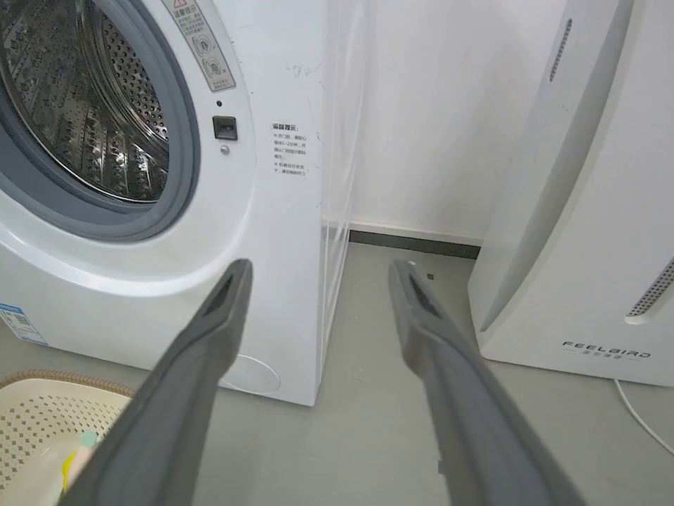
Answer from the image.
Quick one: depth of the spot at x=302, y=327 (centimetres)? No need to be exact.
45 centimetres.

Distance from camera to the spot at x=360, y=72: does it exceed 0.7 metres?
Nope.

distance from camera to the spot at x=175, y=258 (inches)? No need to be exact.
17 inches.

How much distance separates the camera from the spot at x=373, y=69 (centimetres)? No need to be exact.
73 centimetres.

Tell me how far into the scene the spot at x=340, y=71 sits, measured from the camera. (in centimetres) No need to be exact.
31 centimetres.

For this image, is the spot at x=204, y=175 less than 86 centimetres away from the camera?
Yep.

